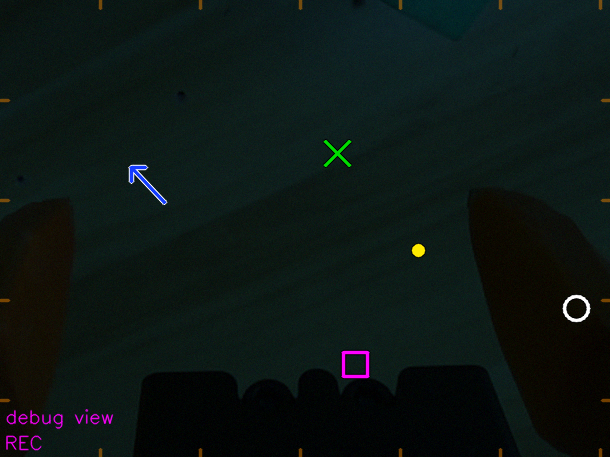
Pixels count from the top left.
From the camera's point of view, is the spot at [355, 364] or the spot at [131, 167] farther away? The spot at [355, 364].
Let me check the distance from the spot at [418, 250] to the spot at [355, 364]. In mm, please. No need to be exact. About 69 millimetres.
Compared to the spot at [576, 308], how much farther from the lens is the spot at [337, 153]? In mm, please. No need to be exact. About 145 millimetres.
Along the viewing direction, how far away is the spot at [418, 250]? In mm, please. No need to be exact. About 282 millimetres.
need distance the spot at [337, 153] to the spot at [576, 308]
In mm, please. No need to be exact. About 153 millimetres.
